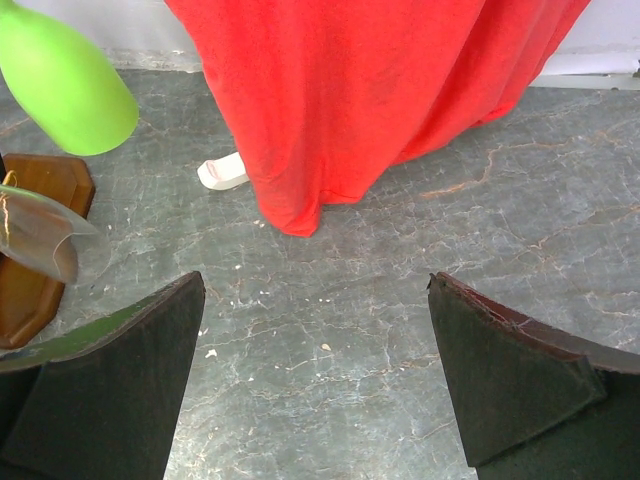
Who's closer to the camera, pixel (488, 158) or pixel (408, 82)? Format: JSON

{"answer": "pixel (408, 82)"}

I want to know how far pixel (214, 138) is from pixel (332, 447). Answer in centimetres. Format: JSON

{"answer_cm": 35.9}

Tell me which of pixel (214, 138) and pixel (401, 450) sits nearer to the lens. Format: JSON

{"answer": "pixel (401, 450)"}

Could you estimate how far pixel (88, 100) is from the camera in centimetres? Format: JSON

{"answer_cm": 30.8}

Range to pixel (417, 323) in centimetres? Format: JSON

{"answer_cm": 38.8}

